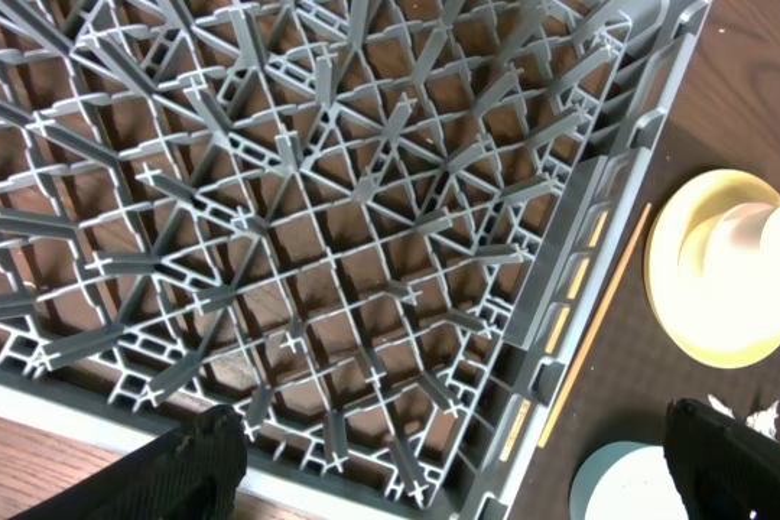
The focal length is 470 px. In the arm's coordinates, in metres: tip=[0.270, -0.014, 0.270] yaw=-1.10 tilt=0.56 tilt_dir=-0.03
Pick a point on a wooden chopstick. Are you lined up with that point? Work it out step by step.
Wooden chopstick: pixel (640, 224)
Where the gripper would land: (343, 315)
Offset right in the picture ~ 0.264 m
Offset up in the picture ~ 0.079 m
Picture right, in the arm's axes = (cos(yaw), sin(yaw)) = (cos(-1.10), sin(-1.10)) = (0.454, -0.891)
Picture up, in the arm's axes = (-sin(yaw), cos(yaw)) = (0.891, 0.454)
Move = offset right * picture right + offset up * picture up = 0.264 * (0.454, -0.891) + 0.079 * (0.891, 0.454) = (0.190, -0.199) m
New position = tip + move = (0.270, -0.014) + (0.190, -0.199) = (0.460, -0.213) m
Length of the move = sqrt(0.190**2 + (-0.199)**2) = 0.275 m
Lined up (within 0.02 m)? 0.275 >= 0.02, so no
